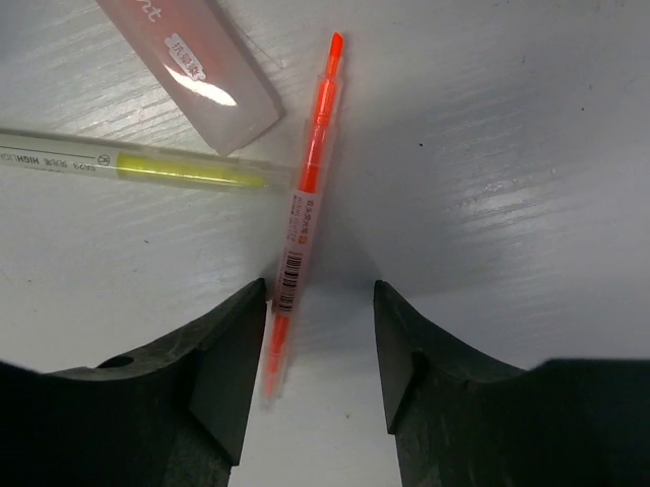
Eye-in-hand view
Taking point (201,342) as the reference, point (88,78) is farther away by 3.1 centimetres.
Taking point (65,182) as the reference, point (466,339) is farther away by 2.4 centimetres.
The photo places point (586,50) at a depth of 11.4 centimetres.
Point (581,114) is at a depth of 12.1 centimetres.
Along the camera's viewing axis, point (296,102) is 12.1 centimetres out.
